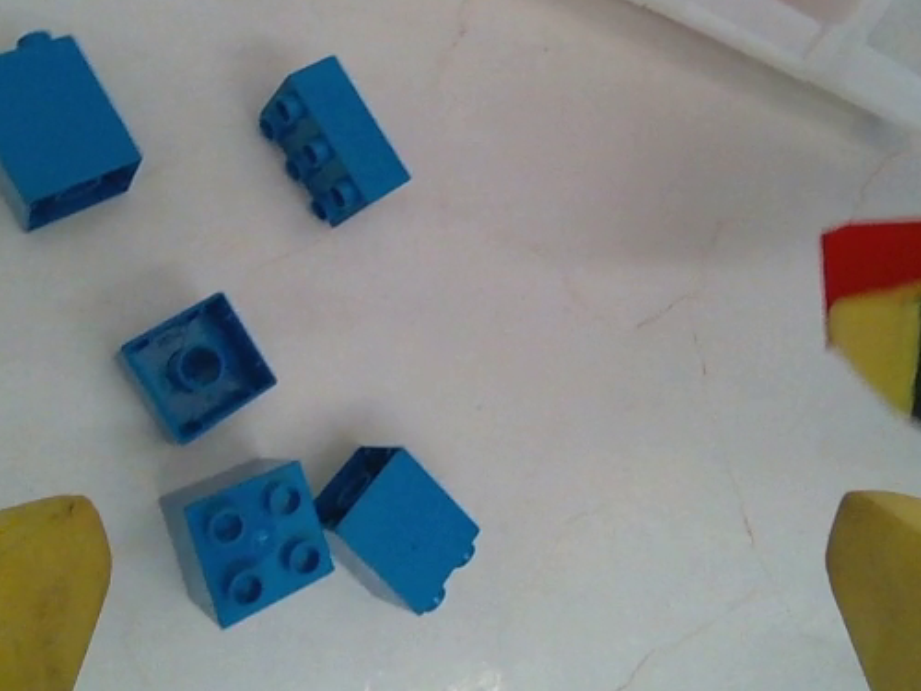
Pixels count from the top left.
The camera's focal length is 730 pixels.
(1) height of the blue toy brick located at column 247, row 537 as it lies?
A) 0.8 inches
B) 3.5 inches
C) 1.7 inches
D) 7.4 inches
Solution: C
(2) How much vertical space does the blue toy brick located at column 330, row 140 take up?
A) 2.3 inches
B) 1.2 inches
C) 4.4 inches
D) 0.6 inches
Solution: B
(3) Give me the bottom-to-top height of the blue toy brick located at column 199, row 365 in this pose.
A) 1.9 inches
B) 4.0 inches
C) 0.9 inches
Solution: C
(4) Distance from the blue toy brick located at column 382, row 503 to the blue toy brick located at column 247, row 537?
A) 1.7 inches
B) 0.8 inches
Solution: A
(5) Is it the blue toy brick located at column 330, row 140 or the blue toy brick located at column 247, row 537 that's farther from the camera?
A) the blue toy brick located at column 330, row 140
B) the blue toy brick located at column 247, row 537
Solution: A
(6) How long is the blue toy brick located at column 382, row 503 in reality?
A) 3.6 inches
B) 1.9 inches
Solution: B
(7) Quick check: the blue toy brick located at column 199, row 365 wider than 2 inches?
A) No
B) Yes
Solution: A
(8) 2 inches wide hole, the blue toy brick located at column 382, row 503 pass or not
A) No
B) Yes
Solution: B
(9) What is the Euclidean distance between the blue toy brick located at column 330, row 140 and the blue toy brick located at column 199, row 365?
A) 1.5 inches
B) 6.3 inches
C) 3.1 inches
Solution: C
